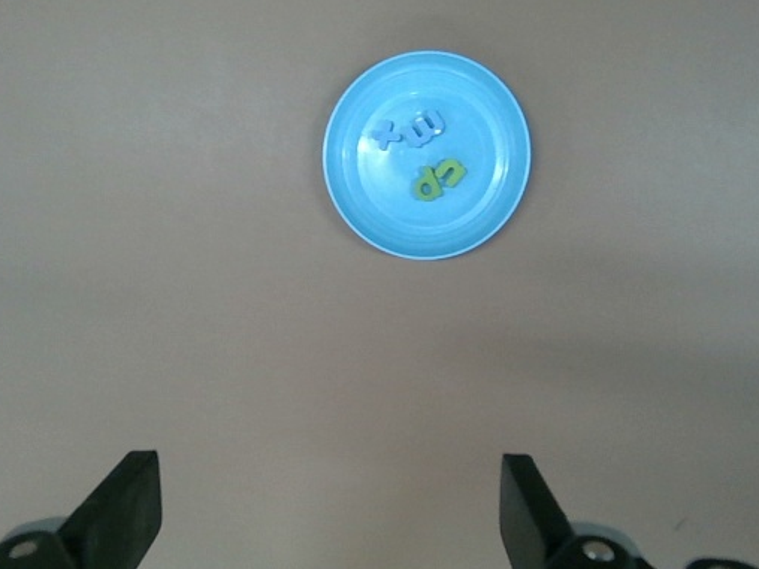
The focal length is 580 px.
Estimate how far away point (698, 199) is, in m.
0.569
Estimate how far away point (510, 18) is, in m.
0.557
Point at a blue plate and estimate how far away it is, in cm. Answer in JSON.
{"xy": [481, 127], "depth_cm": 56.7}
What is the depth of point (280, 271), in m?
0.613
